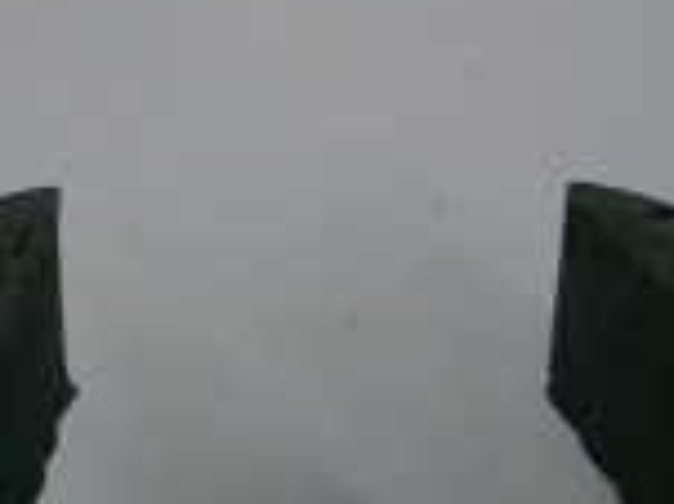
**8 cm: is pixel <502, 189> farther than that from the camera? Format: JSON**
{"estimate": true}

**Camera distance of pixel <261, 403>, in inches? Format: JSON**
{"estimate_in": 5.9}

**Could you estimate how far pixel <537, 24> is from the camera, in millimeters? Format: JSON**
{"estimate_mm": 196}

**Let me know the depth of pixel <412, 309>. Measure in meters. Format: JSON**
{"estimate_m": 0.161}

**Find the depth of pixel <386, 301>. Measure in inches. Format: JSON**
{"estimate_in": 6.4}

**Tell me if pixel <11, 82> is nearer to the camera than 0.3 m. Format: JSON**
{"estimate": true}

